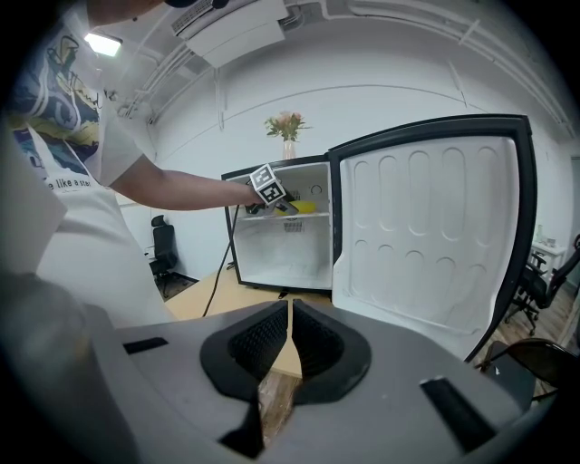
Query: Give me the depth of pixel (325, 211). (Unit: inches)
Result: 23.3
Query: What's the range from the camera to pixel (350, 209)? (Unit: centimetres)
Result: 30.6
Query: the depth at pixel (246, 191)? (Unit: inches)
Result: 14.9
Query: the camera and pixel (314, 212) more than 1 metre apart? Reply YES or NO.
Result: NO
